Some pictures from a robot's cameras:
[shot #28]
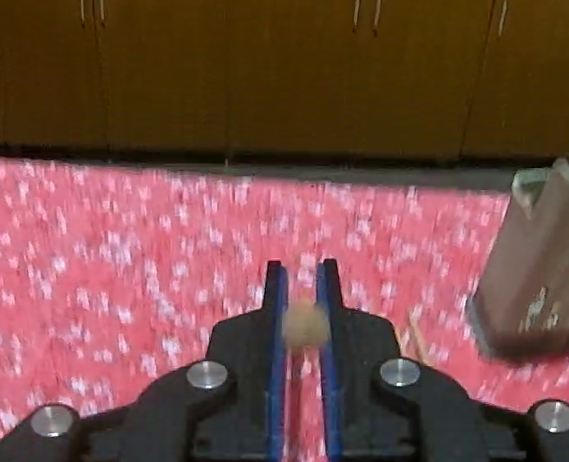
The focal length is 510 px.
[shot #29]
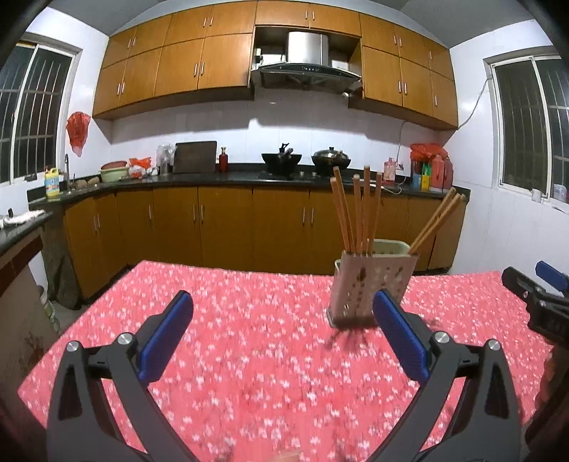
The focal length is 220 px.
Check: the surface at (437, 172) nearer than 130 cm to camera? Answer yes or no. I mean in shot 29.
no
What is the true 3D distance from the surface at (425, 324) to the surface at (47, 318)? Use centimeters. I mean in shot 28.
Roughly 25.0 cm.
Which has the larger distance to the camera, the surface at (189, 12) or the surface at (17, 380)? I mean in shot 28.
The surface at (189, 12) is deeper.
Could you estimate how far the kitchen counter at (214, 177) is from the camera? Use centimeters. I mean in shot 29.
The depth is 155.0 cm.
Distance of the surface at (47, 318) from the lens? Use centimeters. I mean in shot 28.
About 30.5 cm from the camera.
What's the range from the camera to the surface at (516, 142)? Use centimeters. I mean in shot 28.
156.8 cm or so.
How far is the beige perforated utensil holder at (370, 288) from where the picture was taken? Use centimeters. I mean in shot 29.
I'd say 32.5 cm.
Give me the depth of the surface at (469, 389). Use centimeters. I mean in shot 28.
Depth: 28.5 cm.
